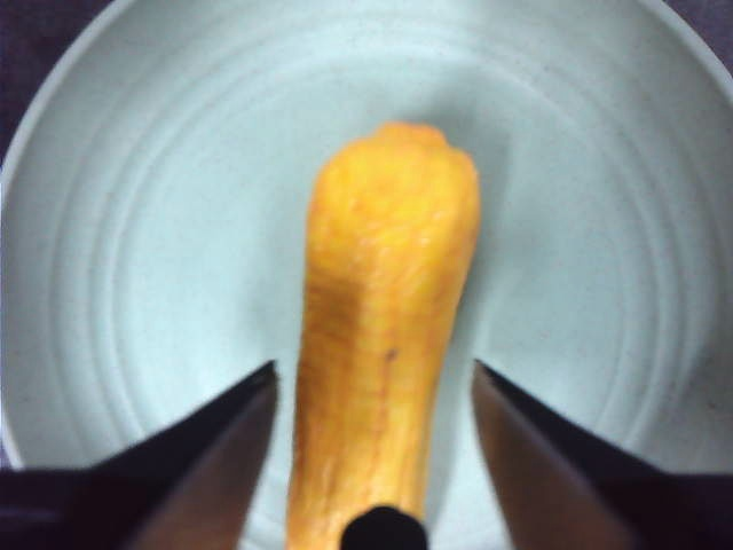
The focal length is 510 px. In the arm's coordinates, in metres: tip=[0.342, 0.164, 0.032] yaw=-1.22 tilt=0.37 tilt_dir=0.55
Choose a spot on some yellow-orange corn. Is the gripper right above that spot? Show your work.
Yellow-orange corn: at (384, 344)
Spot straight below the gripper: (375, 373)
Gap right in the picture ≈ 0.004 m
Gap up in the picture ≈ 0.010 m
Picture right, in the arm's axes = (cos(yaw), sin(yaw)) = (cos(-1.22), sin(-1.22)) = (0.344, -0.939)
Picture up, in the arm's axes = (-sin(yaw), cos(yaw)) = (0.939, 0.344)
Move = gap right × picture right + gap up × picture up = 0.004 × (0.344, -0.939) + 0.010 × (0.939, 0.344) = (0.011, 0.000) m
Goal = tip + move = (0.342, 0.164) + (0.011, 0.000) = (0.353, 0.164) m
Length of the move = √(0.011² + 0.000²) = 0.011 m
Lined up (within 0.02 m)? 0.011 < 0.02, so yes
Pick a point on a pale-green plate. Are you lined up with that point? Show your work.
Pale-green plate: at (138, 229)
Spot straight below the gripper: (375, 373)
Gap right in the picture ≈ -0.069 m
Gap up in the picture ≈ 0.037 m
Picture right, in the arm's axes = (cos(yaw), sin(yaw)) = (cos(-1.22), sin(-1.22)) = (0.344, -0.939)
Picture up, in the arm's axes = (-sin(yaw), cos(yaw)) = (0.939, 0.344)
Move = gap right × picture right + gap up × picture up = -0.069 × (0.344, -0.939) + 0.037 × (0.939, 0.344) = (0.011, 0.078) m
Goal = tip + move = (0.342, 0.164) + (0.011, 0.078) = (0.353, 0.242) m
Length of the move = √(0.011² + 0.078²) = 0.079 m
Lined up (within 0.02 m)? 0.079 ≥ 0.02, so no
